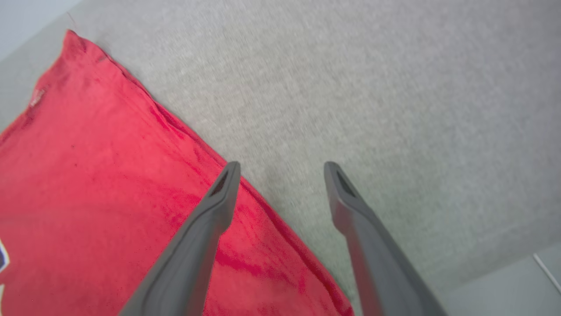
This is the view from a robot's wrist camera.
Depth reading at the spot at pixel (x=61, y=98)? In cm, please.
=> 19.3 cm.
From the camera's point of view, is the spot at pixel (x=437, y=118) more than 20 cm away?
=> No.
Looking at this photo, would you say the spot at pixel (x=63, y=210) is nearer to the camera than the spot at pixel (x=435, y=285)?
=> No.
Tell me how far into the scene the spot at pixel (x=288, y=37) sits, measured from the camera. In cm, please.
=> 15.3 cm.
